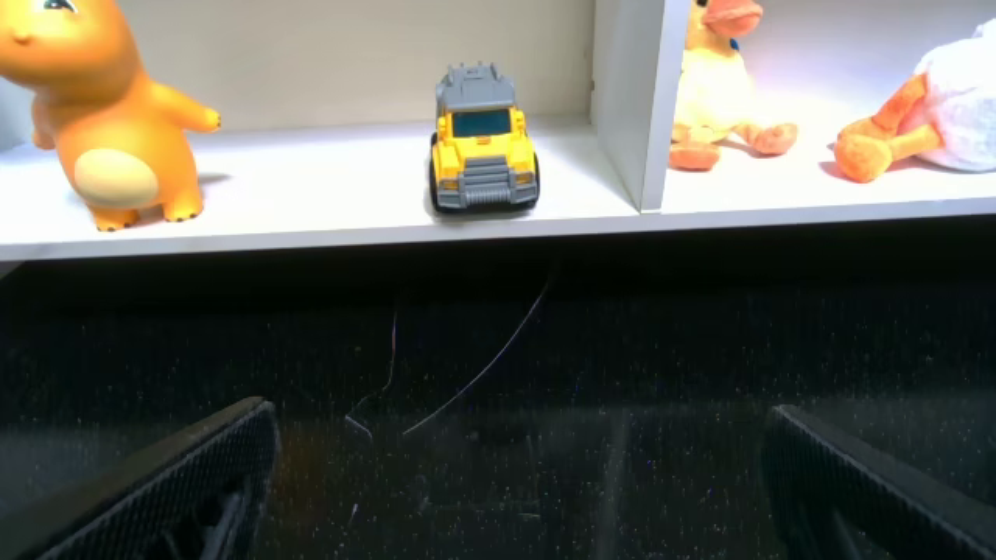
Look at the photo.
Input: Can you estimate how wide the yellow toy truck actually is (centimeters)? Round it. Spell it out.
Output: Five centimetres.
Input: whats closer to the camera the yellow plush duck or the yellow toy truck
Output: The yellow toy truck.
Input: Length of the yellow toy truck (centimeters)? Round it. Spell it out.
Output: Eight centimetres.
